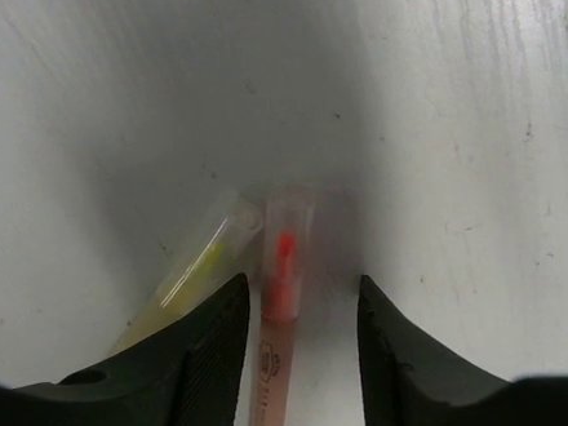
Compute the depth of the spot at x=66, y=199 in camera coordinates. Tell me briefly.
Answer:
5.6 inches, roughly.
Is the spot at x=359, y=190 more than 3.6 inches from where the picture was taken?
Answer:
yes
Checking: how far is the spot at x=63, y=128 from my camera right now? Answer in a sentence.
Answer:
It's about 5.2 inches away.
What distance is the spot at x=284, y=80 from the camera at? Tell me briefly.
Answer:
Looks like 4.7 inches.
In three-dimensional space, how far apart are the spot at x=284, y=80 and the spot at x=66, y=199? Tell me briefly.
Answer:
Straight line: 2.8 inches.
